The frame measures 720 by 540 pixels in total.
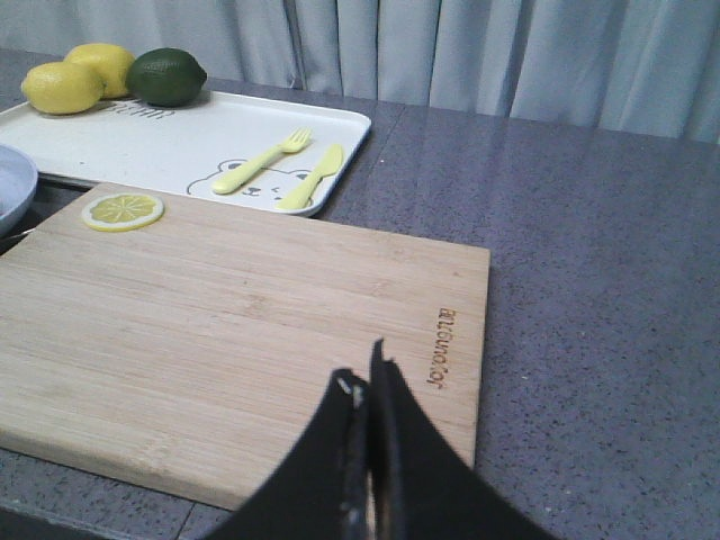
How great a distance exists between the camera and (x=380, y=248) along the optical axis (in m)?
0.413

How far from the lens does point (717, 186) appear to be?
58.8 cm

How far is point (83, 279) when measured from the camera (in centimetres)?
36.3

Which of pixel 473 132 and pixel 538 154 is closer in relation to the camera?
pixel 538 154

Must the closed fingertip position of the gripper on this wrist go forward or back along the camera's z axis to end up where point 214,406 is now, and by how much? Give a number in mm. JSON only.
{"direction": "forward", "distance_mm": 166}

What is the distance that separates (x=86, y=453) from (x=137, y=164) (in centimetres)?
34.6

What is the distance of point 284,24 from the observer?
730 millimetres

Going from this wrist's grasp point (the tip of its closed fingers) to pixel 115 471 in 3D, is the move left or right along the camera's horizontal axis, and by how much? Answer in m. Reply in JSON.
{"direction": "left", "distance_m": 0.114}

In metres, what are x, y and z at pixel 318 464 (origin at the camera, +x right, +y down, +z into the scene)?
(-0.005, 0.029, 0.078)

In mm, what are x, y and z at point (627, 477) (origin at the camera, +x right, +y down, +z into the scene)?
(136, 110, 280)

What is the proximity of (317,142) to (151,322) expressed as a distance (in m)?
0.339

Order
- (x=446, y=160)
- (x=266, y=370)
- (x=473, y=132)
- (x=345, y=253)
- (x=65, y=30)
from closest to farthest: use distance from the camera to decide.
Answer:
(x=266, y=370) → (x=345, y=253) → (x=446, y=160) → (x=473, y=132) → (x=65, y=30)

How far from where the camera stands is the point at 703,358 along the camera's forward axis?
358 millimetres

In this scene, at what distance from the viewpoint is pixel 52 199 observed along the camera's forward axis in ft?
1.574

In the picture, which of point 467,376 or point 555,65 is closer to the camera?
point 467,376

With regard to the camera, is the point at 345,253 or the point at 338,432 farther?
the point at 345,253

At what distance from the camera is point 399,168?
581 millimetres

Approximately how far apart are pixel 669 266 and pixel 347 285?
27.0 cm

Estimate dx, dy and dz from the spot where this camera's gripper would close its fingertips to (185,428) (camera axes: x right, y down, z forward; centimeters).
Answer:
(-8.6, 5.1, 15.4)

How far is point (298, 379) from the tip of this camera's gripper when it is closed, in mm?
189

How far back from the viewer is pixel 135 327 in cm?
32.8

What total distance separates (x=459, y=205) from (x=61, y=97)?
0.446 meters

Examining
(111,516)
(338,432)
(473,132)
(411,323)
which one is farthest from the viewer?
(473,132)

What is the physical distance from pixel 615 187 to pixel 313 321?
38.8 cm

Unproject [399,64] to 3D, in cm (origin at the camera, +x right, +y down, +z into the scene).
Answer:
(5.8, -25.6, 73.9)

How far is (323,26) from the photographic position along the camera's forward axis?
730mm

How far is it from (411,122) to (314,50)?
0.573ft
